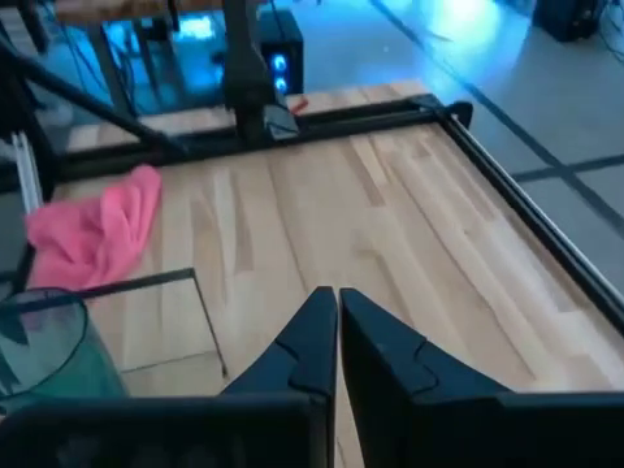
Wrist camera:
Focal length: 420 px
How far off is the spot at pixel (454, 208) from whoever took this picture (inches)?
approximately 26.4 in

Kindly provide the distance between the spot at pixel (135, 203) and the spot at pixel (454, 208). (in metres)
approximately 0.506 m

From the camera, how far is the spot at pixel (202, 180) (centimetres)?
approximately 73.9 cm

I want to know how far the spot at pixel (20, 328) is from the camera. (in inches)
approximately 13.0 in

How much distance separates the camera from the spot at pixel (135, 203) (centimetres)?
approximately 67.0 cm

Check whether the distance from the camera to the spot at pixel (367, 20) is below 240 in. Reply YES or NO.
YES

